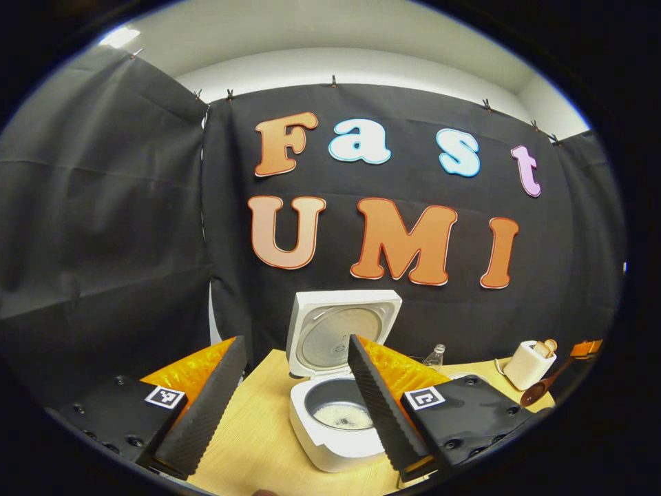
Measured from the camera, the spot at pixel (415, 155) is 71.8 cm away.
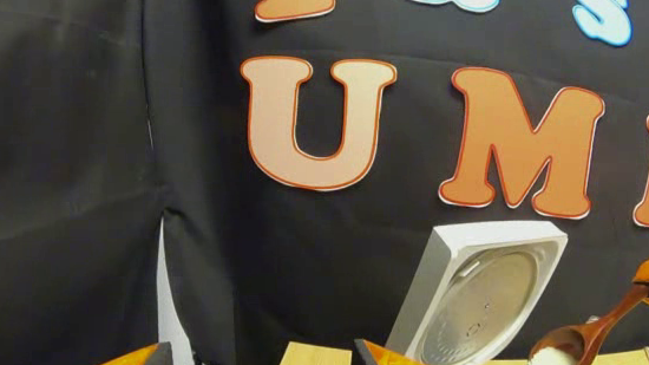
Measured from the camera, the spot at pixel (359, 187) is 78.9 cm away.
